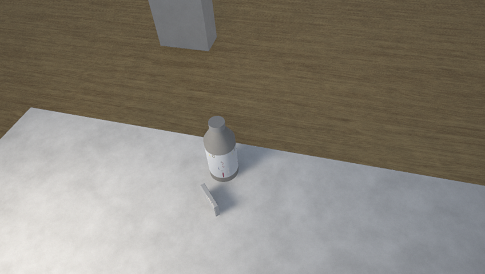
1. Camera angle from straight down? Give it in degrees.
42
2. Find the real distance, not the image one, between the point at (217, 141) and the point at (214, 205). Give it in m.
0.12
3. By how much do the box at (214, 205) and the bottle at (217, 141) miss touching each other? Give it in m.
0.03
